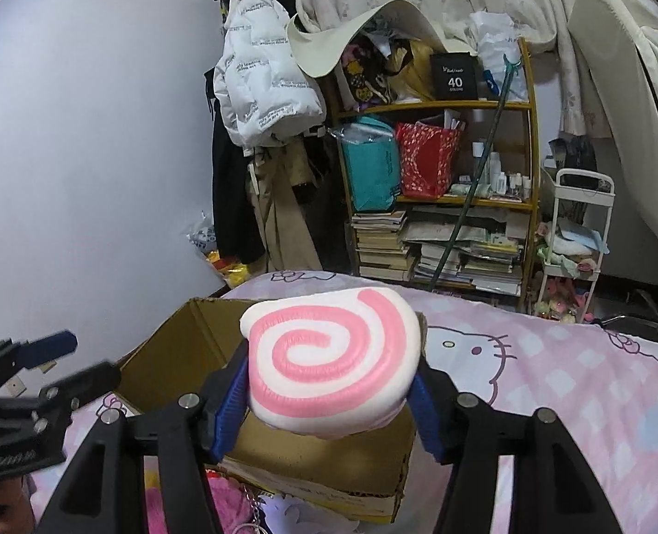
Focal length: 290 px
Report the depth value at the pink cat-print sheet at pixel (560, 381). Answer null if you can't see it.
=> 22.7 cm
the depth at point (297, 56)?
=> 69.2 cm
Does this frame include the pink swirl?
=> yes
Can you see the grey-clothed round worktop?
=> no
Point to the crowded wooden shelf. Answer null if you can't see it.
=> (440, 196)
